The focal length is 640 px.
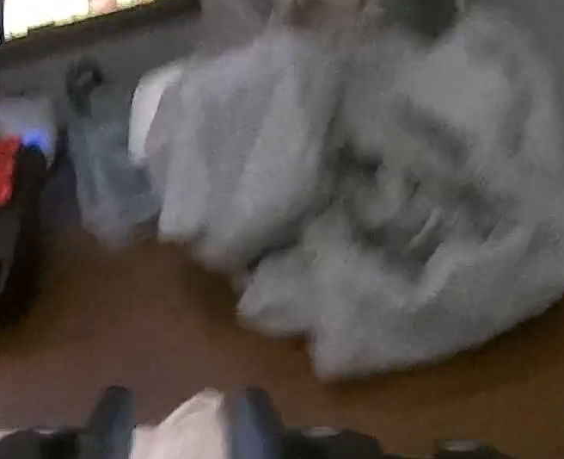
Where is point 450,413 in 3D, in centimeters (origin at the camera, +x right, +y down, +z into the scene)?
(5.7, 6.0, 20.3)

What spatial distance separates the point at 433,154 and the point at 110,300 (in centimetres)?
15.2

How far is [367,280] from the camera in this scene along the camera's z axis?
216 millimetres

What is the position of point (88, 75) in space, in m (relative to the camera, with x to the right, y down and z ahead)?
(-0.142, -0.116, 0.454)

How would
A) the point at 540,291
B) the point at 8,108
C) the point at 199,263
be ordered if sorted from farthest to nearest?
the point at 8,108 > the point at 199,263 > the point at 540,291

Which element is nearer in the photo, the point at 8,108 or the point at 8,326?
the point at 8,326

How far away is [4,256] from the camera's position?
0.281 m

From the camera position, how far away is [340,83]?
257mm

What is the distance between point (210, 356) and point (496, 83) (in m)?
0.154

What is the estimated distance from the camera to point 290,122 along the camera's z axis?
23.4 centimetres

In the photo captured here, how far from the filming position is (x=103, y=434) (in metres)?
0.090

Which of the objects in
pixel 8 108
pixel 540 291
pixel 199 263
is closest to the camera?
pixel 540 291

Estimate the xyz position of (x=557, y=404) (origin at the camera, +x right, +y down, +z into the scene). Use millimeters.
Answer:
(94, 57, 196)

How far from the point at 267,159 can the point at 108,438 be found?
154mm

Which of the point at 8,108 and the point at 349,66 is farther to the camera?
the point at 8,108

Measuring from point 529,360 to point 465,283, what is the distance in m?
0.039

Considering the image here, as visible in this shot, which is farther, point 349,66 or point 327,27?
point 327,27

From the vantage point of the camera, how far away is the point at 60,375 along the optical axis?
0.782ft

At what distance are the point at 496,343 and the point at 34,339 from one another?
0.190 meters

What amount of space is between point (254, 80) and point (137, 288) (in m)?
0.106

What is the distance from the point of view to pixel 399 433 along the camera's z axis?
19.9 centimetres

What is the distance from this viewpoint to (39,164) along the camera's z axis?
342mm

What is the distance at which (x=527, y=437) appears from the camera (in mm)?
189
